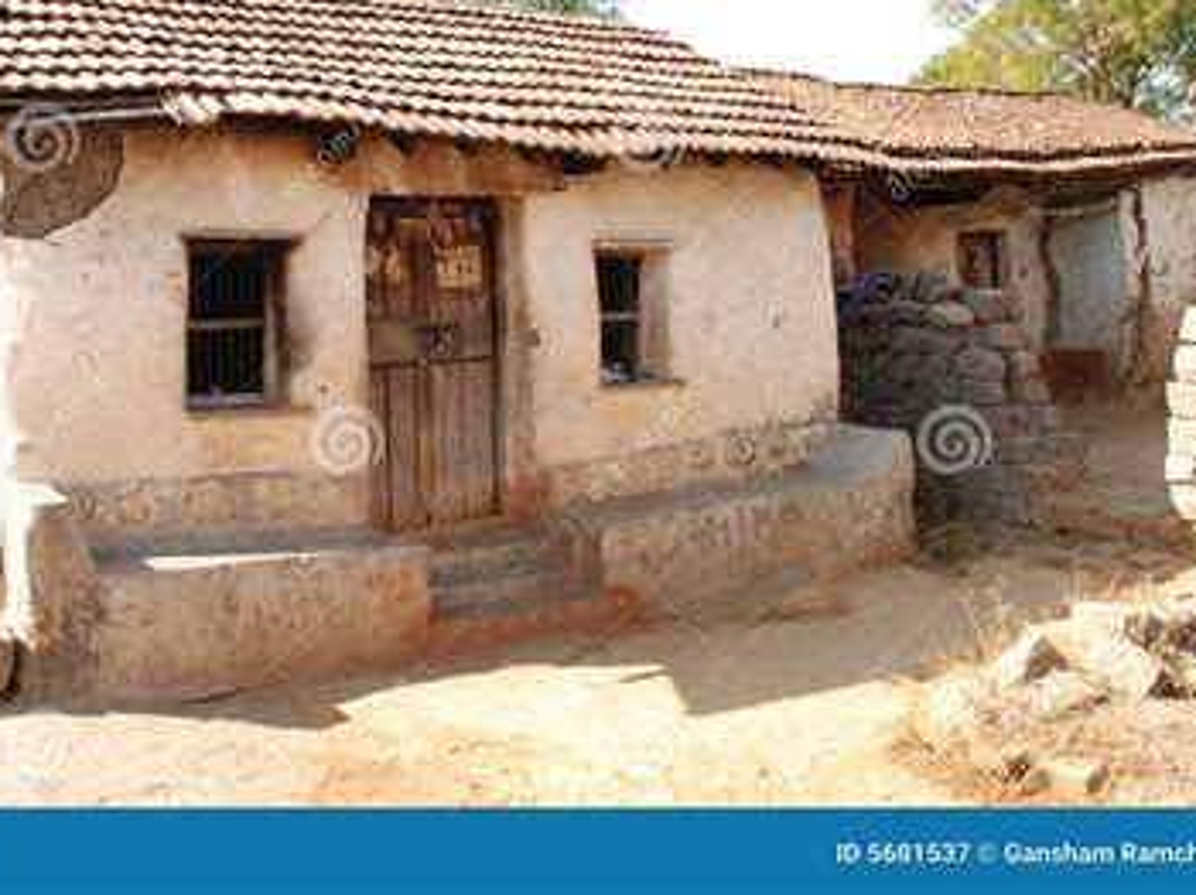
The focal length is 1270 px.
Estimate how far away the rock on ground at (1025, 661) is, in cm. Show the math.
Edges: (985, 678), (1054, 643)
True size ≈ 34.6 cm
Apparent size = √((1054 - 985)² + (678 - 643)²) = 77 px
Distance from the camera = focal length · true size / apparent size = 1270 · 34.6 / 77 = 570.7 cm
